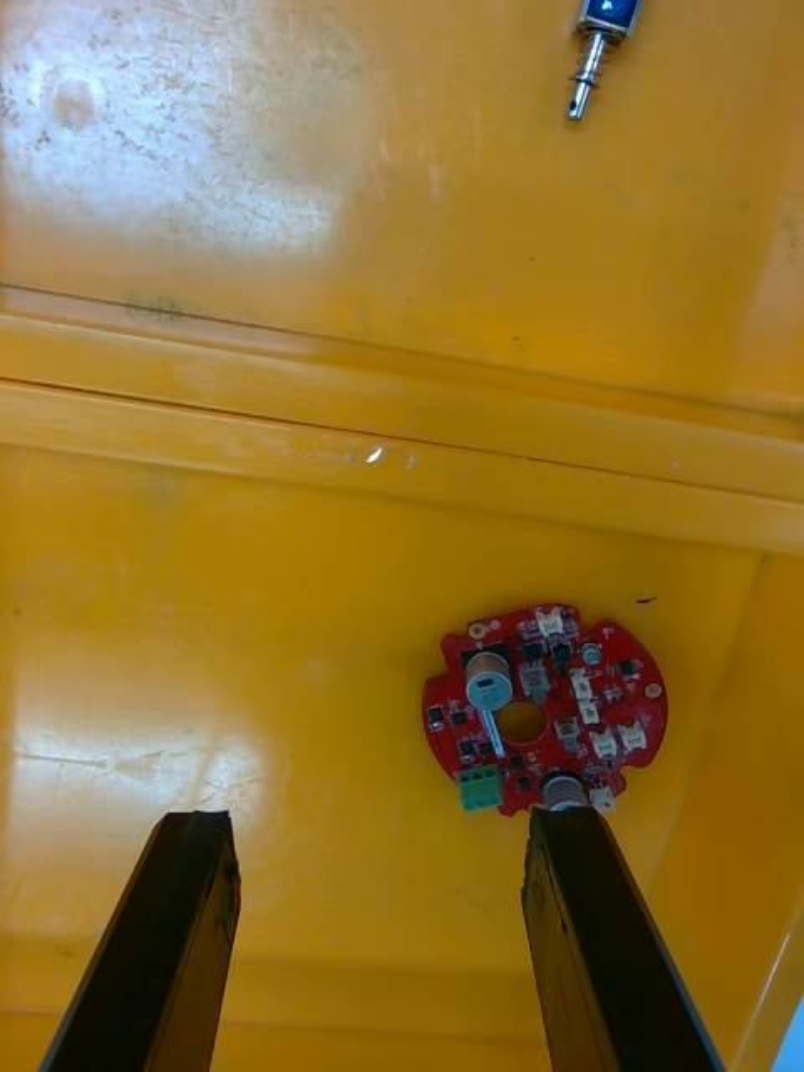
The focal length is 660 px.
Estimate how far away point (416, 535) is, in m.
0.24
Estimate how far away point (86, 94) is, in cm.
19.4
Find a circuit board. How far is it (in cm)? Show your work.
Position in the image: (595, 706)
Endpoints: (423, 714), (666, 702)
Size in pixels = √((666 − 423)² + (714 − 702)²) = 243 px
True size ≈ 9.1 cm
Depth = focal length × true size ÷ size in pixels = 660 × 9.1 ÷ 243 = 24.7 cm
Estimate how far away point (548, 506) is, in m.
0.17
